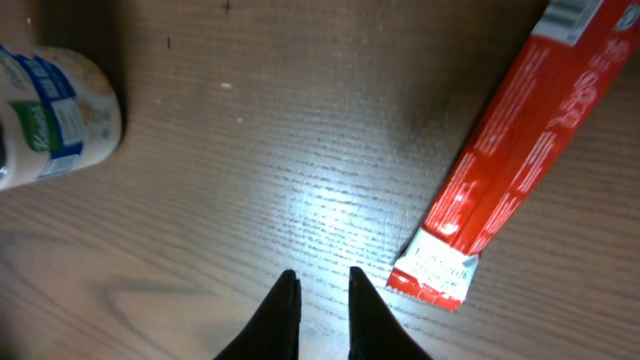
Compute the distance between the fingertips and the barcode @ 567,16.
~0.120 metres.

